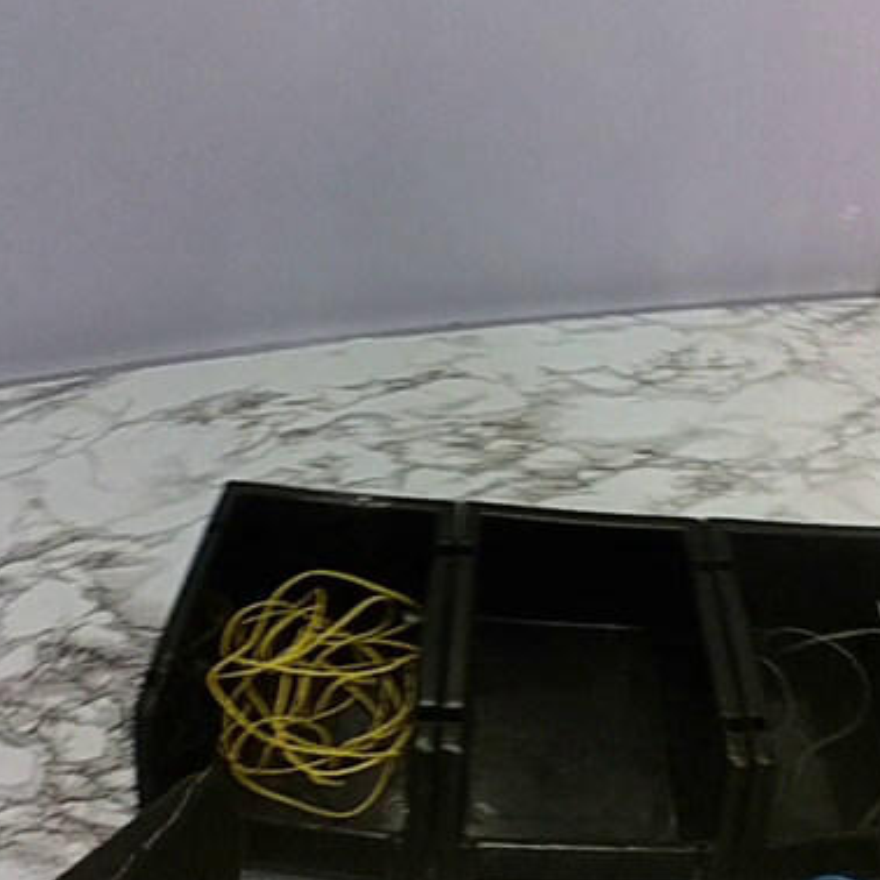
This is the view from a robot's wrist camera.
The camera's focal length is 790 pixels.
Q: From the camera's view, which side of the gripper is the yellow coil not on, left or right?
A: Right.
Q: Say the black tray at (x=604, y=746) is blown rightward. Does it drift toward the edge or the middle of the image?
A: The edge.
